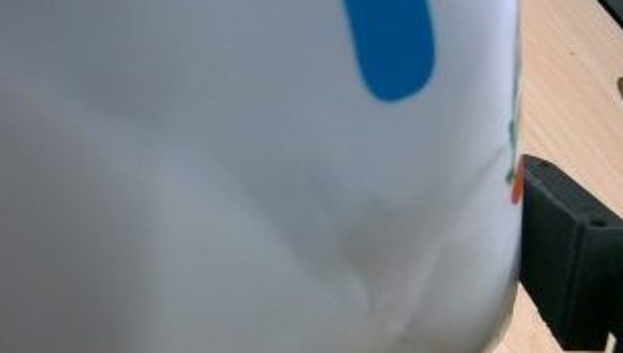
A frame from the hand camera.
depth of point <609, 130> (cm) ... 31.2
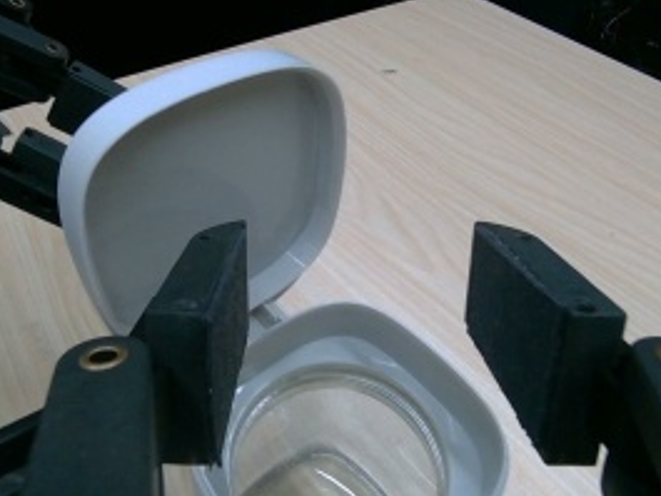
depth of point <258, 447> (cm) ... 24.0
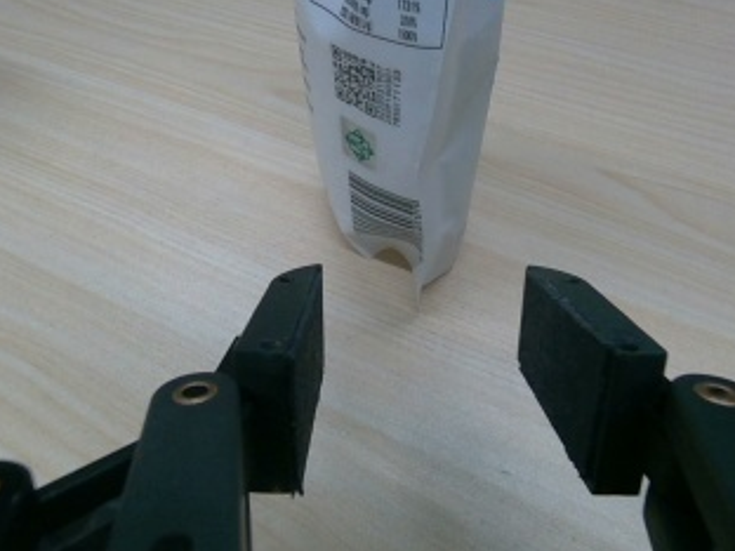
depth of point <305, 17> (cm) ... 12.8
